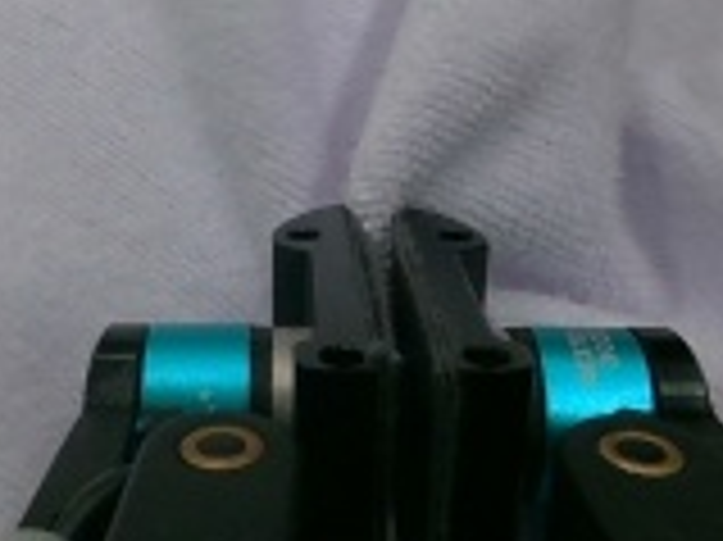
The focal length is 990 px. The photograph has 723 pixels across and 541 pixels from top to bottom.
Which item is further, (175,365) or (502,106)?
(502,106)

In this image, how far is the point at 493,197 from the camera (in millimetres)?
127

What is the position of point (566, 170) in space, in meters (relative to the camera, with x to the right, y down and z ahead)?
(0.026, -0.013, 0.131)

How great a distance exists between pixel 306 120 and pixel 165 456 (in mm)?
74

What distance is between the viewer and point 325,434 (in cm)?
8.0

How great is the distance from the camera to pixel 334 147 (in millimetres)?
133

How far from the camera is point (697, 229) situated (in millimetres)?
133

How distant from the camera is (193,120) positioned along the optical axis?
5.10 inches

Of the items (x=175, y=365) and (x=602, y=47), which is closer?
(x=175, y=365)

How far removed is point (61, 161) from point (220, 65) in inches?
1.11

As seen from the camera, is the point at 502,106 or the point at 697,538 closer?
the point at 697,538

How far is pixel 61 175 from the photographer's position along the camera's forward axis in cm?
11.9

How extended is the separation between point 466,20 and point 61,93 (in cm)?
5.4

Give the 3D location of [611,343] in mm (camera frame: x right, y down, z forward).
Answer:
(21, 6, 88)

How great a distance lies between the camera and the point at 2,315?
107mm

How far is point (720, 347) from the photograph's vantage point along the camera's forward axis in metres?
0.12

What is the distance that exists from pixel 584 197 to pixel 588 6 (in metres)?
0.03

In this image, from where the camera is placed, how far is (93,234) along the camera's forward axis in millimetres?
116

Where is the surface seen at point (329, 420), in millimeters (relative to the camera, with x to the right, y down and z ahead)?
(-3, 12, 80)

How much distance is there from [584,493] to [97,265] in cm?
6.6
